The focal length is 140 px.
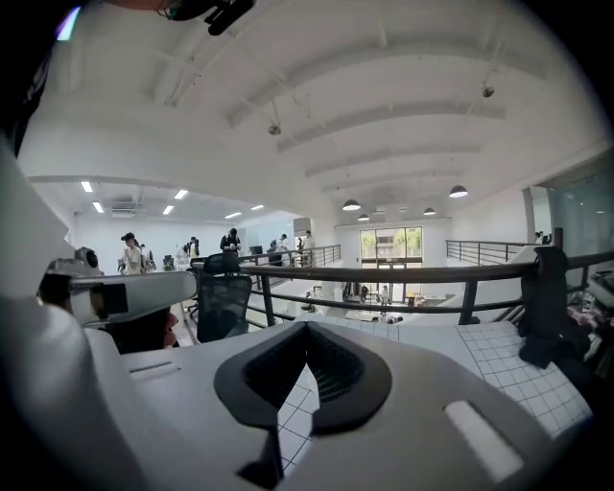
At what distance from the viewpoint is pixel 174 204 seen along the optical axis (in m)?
4.153

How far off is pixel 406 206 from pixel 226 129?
6452mm

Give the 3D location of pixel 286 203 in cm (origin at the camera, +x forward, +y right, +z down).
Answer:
(388.9, -57.6, -123.4)

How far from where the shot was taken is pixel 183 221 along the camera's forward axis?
5.034m

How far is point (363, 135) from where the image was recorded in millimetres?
2786

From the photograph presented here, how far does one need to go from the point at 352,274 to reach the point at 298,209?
3.900 m

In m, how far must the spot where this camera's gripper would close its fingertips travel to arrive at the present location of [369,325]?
0.717

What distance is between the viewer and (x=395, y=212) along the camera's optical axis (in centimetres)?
542.6

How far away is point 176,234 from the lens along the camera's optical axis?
4826 mm

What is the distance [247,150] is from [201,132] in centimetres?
101.7

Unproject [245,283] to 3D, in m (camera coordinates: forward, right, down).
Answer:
(1.110, -0.504, 0.285)

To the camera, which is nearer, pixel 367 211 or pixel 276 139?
pixel 276 139

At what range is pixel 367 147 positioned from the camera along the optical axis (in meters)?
3.217

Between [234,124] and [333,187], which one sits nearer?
[234,124]

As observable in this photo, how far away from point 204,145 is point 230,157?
552 mm

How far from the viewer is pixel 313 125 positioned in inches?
98.96

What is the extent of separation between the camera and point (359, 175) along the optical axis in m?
4.499

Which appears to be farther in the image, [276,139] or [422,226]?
[422,226]

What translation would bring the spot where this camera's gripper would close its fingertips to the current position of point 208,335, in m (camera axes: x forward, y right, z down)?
(0.795, -0.760, 0.624)

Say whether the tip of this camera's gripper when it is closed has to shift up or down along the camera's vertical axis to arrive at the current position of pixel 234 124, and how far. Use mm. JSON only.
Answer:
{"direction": "up", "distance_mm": 2301}

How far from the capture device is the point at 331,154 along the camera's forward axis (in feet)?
11.942

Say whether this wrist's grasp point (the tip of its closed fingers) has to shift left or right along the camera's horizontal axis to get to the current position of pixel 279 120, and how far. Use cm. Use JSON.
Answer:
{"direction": "left", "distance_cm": 53.2}

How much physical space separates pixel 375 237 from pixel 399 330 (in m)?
6.384

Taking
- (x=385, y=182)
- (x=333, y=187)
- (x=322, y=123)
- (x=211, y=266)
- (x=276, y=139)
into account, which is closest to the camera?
(x=211, y=266)

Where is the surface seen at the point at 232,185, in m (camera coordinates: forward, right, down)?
(2.430, -1.401, -1.183)

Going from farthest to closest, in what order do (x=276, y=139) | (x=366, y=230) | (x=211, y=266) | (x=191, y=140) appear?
1. (x=366, y=230)
2. (x=276, y=139)
3. (x=191, y=140)
4. (x=211, y=266)

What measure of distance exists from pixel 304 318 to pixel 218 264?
0.842 meters
